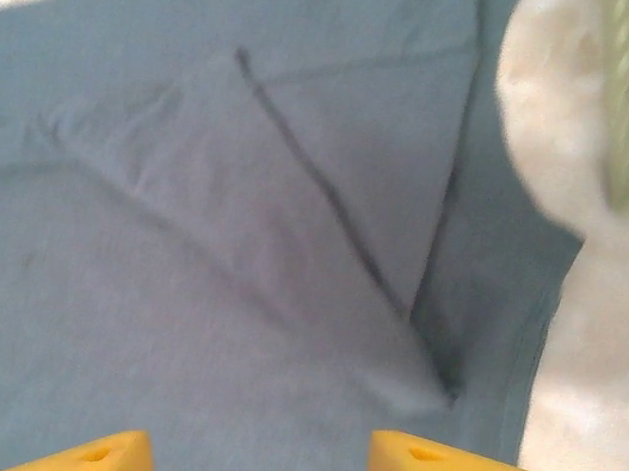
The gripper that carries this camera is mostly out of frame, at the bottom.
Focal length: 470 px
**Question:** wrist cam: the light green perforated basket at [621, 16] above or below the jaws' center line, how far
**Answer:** That's 0.086 m up, gripper frame.

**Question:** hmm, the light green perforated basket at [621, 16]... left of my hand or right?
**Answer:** Right!

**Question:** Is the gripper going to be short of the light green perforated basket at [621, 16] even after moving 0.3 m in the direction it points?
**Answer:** no

